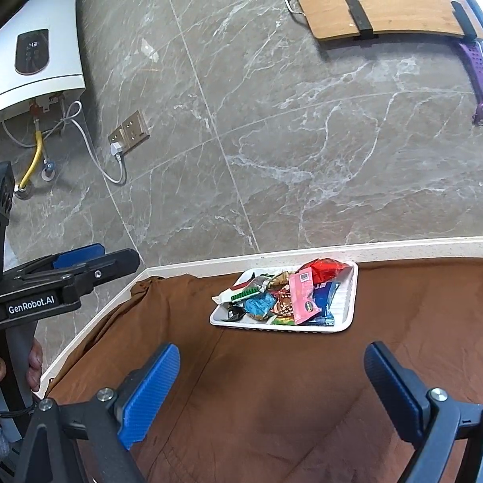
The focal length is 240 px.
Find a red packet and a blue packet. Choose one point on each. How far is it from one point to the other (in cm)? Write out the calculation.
Red packet: at (326, 267), depth ~ 45.4 cm
Blue packet: at (258, 305), depth ~ 44.2 cm
Difference across the image ~ 14.5 cm
Depth difference = 45.4 - 44.2 = 1.2 cm
Distance = sqrt(difference across the image**2 + depth difference**2) = sqrt(14.5**2 + 1.2**2) = 14.5 cm
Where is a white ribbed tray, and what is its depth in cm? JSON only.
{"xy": [347, 297], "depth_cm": 43.6}
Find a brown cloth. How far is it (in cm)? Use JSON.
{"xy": [290, 398], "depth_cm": 30.5}
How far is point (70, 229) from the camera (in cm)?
53.1
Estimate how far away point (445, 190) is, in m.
0.364
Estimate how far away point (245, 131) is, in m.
0.436
